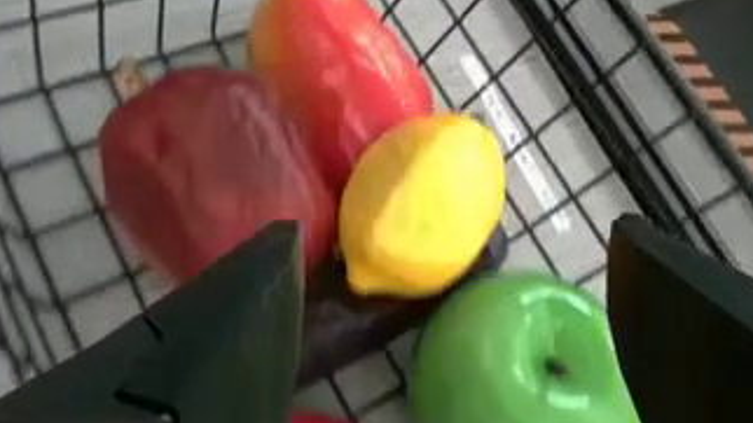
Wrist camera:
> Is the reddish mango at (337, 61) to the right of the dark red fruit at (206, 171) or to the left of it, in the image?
Right.
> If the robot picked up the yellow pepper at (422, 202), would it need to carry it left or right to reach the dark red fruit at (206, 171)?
Left.
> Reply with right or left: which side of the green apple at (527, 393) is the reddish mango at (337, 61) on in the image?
Left.
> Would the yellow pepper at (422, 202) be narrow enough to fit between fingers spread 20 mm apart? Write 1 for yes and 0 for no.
0
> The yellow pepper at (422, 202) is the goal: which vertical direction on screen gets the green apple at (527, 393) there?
Up.
